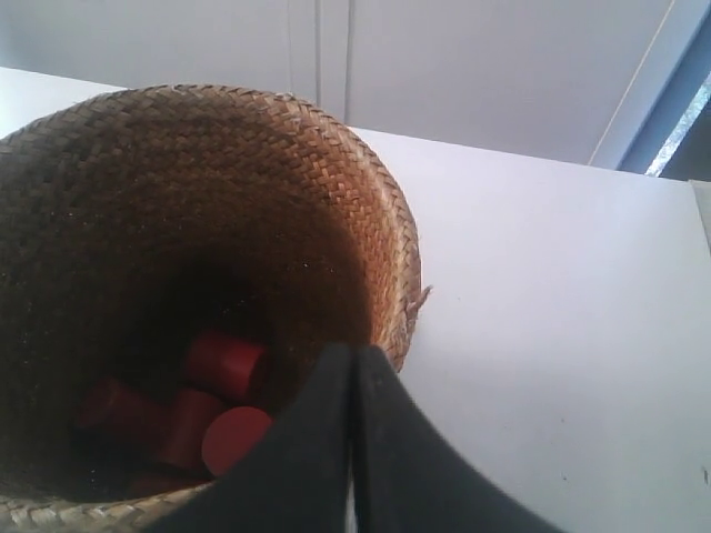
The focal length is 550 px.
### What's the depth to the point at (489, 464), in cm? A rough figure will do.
45 cm

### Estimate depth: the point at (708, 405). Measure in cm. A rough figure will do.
49 cm

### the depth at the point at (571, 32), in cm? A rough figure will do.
84 cm

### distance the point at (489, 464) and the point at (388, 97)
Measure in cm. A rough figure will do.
63 cm

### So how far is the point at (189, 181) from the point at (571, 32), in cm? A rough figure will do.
68 cm

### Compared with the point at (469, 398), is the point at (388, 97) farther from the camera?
Yes

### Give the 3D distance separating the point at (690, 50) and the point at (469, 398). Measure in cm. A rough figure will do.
77 cm

